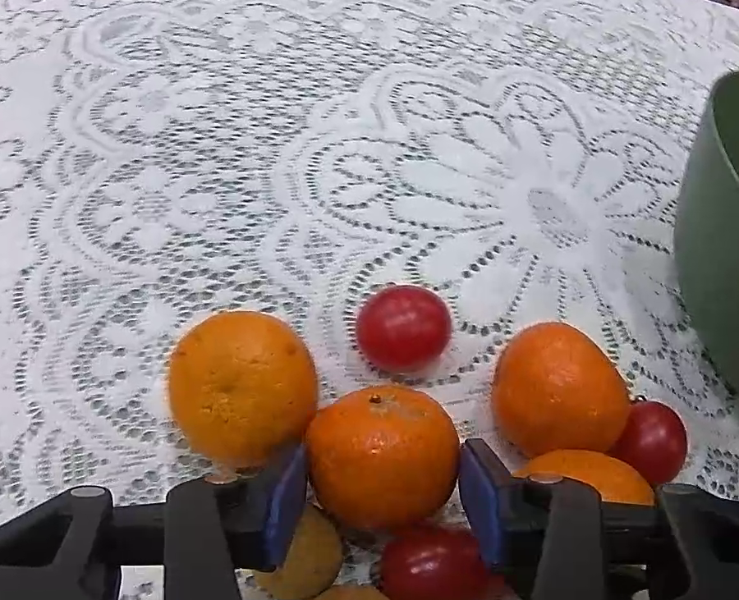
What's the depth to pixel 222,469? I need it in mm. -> 185mm.
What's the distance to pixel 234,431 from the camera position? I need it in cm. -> 16.5cm.
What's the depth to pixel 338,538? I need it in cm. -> 15.8cm.
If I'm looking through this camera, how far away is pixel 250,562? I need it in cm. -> 10.2cm.
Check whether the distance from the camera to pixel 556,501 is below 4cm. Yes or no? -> No.
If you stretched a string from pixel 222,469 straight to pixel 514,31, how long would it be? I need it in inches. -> 13.5in.
